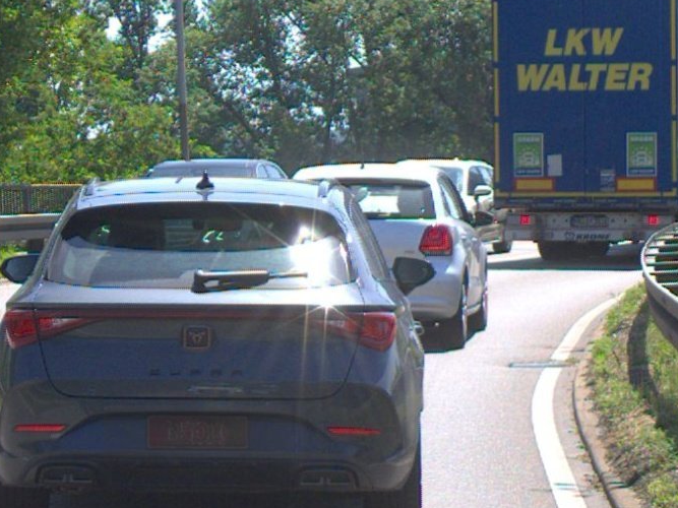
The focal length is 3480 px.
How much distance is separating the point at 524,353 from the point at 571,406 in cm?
572

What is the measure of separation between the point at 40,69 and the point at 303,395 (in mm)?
39506

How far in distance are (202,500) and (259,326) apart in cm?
66

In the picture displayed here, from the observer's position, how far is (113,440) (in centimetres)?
1269

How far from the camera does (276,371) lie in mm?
12689

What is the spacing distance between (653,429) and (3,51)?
34035mm

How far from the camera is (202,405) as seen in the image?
12.7m

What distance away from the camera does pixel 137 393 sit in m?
12.6

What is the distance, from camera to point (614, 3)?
47191 mm

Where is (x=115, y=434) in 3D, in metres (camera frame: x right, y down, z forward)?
(-0.82, 0.66, 12.74)

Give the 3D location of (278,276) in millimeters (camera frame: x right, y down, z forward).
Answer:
(-223, 82, 12730)

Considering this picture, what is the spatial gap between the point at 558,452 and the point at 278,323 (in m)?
5.73

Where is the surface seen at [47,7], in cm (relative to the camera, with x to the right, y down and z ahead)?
(-433, -365, 5161)

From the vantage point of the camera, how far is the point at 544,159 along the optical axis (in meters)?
47.6

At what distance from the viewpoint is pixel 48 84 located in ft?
175

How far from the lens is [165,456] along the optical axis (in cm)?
1268

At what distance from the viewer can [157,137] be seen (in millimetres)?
61001

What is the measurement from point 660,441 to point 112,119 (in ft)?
147
